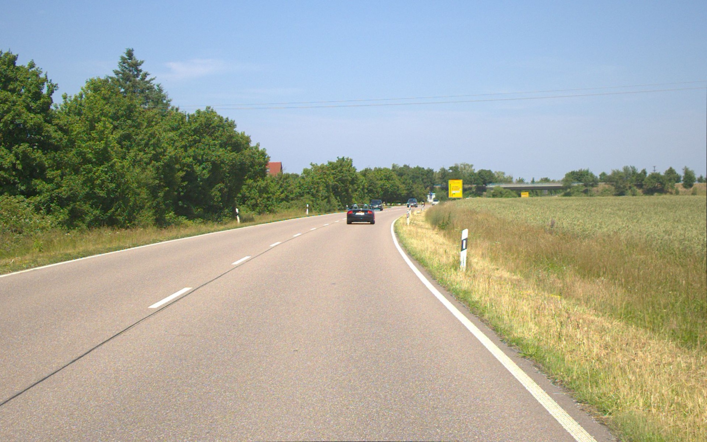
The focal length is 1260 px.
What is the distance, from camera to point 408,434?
8.23 metres

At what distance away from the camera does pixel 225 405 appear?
9.30 metres

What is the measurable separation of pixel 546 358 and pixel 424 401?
2.71m

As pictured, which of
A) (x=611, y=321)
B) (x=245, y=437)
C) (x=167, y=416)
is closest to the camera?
(x=245, y=437)

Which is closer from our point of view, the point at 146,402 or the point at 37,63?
the point at 146,402

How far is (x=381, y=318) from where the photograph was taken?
16.2 meters

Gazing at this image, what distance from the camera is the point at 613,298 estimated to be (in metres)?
19.2

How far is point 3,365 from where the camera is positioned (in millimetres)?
11308

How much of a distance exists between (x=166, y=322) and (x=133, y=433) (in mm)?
7240

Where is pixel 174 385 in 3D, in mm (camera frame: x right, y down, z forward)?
(-1453, 1380, 10396)

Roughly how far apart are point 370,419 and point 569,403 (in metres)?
1.66

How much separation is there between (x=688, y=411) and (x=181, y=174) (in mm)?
58975

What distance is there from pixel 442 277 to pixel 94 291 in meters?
7.17

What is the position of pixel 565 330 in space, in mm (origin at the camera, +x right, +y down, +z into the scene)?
(2356, 1244, 13869)

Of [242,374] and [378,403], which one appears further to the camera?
[242,374]

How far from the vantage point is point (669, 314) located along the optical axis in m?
16.1

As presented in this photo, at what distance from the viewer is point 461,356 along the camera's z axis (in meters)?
12.4

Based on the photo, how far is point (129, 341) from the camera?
13.4 meters

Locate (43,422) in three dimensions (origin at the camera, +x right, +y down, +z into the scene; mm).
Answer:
(-2104, 1400, 8634)

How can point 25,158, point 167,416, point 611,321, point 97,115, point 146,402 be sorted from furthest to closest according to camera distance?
point 97,115, point 25,158, point 611,321, point 146,402, point 167,416

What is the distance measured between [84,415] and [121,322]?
259 inches

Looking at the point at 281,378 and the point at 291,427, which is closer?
the point at 291,427

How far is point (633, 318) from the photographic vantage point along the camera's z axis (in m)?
17.2
